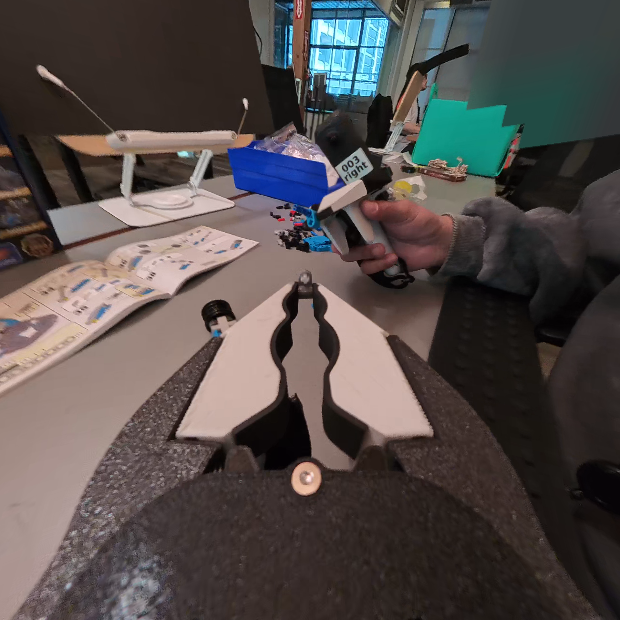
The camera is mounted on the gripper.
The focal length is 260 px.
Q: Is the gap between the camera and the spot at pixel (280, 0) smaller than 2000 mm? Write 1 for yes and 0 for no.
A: 0
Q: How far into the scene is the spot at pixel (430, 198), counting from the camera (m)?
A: 0.817 m
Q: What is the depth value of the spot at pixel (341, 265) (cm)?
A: 41.6 cm
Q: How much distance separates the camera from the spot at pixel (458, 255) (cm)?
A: 33.6 cm
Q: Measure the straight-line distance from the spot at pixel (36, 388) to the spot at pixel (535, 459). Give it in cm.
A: 37.9 cm
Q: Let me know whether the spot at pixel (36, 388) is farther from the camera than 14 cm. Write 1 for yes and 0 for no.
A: 1
